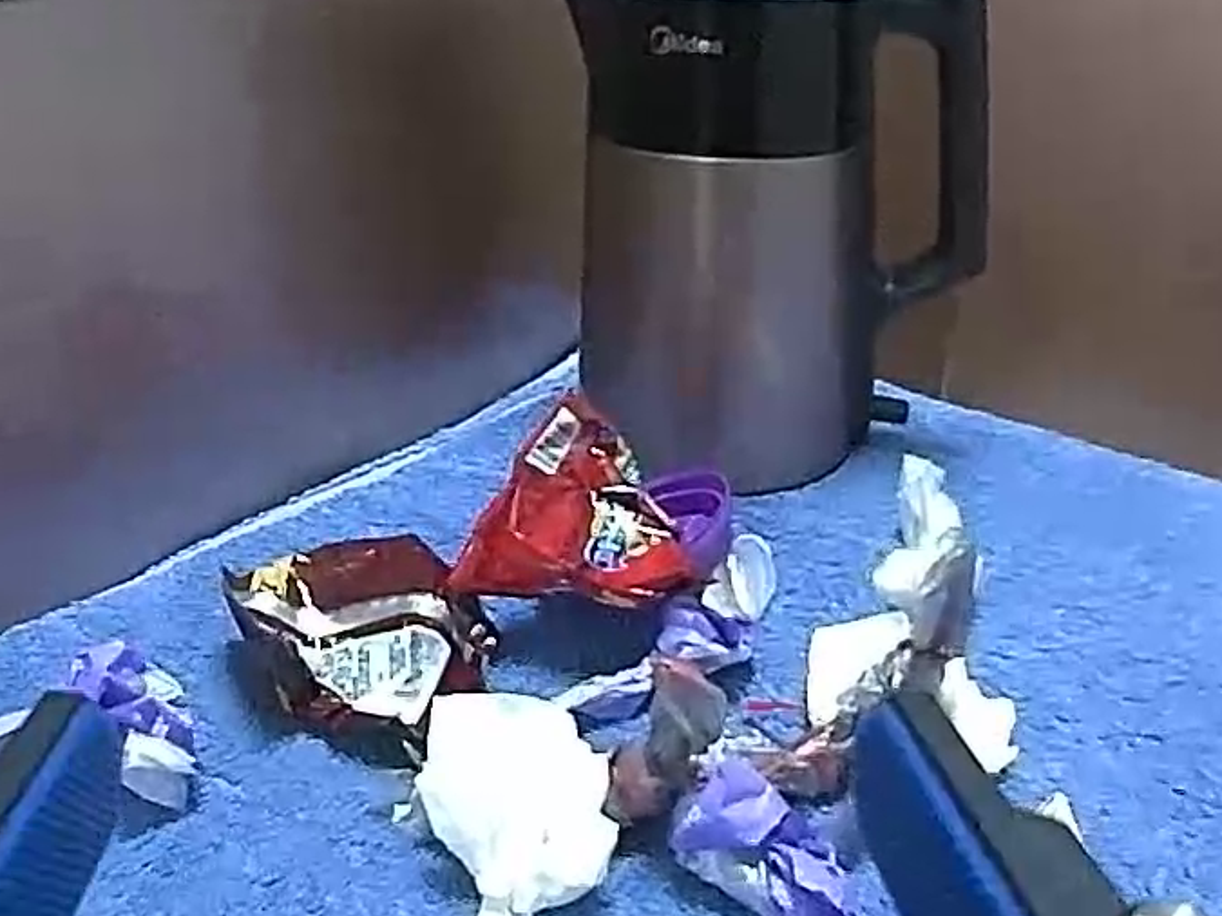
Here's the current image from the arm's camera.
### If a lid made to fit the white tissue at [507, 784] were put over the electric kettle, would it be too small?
yes

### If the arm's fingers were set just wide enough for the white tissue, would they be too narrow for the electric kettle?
yes

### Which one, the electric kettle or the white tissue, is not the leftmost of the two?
the electric kettle

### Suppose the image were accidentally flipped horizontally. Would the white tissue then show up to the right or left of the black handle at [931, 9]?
right

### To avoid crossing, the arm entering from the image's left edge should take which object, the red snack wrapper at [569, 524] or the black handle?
the red snack wrapper

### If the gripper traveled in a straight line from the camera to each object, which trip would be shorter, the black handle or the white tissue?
the white tissue

